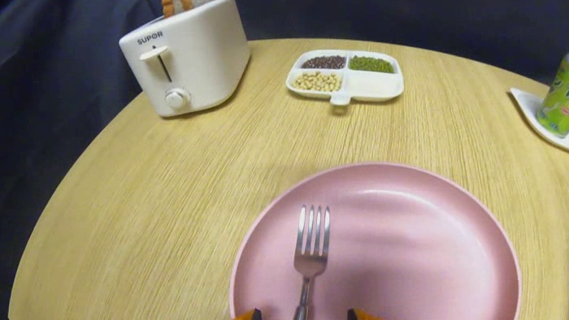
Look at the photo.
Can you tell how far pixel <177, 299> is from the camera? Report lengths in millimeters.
Maybe 177 millimeters.
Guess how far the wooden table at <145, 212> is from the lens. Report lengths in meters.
0.250 meters.
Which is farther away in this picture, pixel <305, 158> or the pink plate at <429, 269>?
The farther one is pixel <305, 158>.
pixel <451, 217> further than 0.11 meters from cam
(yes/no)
yes
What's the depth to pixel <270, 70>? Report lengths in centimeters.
42.5 centimeters from the camera.
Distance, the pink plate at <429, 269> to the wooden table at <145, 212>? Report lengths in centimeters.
Approximately 27.3 centimeters.
